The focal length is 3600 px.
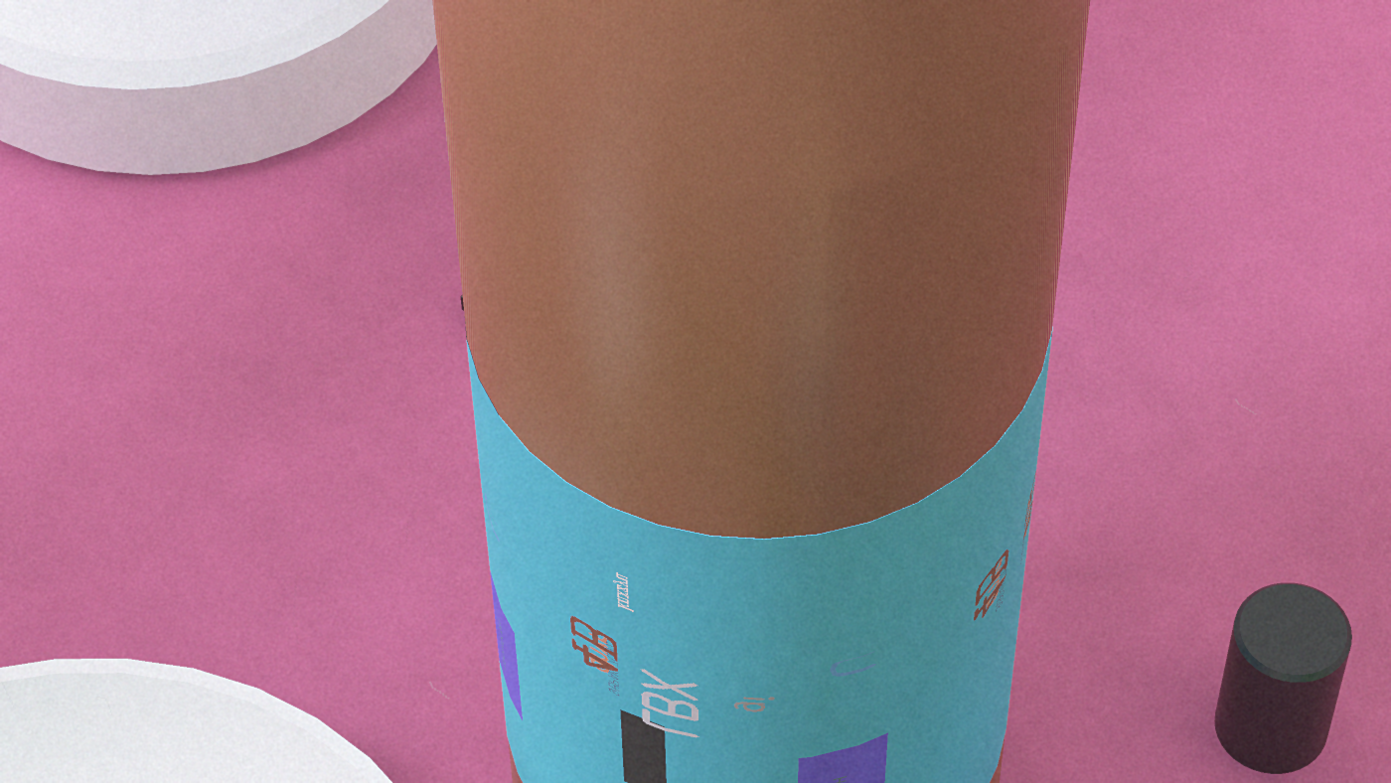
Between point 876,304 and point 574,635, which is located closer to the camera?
point 876,304

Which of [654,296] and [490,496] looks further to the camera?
[490,496]

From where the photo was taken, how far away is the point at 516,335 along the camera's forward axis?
50.0cm

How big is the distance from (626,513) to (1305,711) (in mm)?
183

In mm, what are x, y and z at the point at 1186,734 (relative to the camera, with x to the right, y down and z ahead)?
(92, 64, 672)

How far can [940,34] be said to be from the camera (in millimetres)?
447

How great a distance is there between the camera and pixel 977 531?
21.11 inches

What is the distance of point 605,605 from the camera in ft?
1.768

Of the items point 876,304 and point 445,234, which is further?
point 445,234

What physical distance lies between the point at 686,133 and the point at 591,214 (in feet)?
0.070

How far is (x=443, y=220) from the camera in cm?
74.6

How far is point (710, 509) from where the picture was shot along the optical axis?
0.507 m

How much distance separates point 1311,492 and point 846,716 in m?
0.179

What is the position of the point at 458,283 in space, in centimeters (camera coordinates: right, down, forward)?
(-4.8, -2.2, 73.6)

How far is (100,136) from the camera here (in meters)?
0.740

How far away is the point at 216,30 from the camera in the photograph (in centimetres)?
73.1

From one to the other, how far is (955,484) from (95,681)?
19.6cm
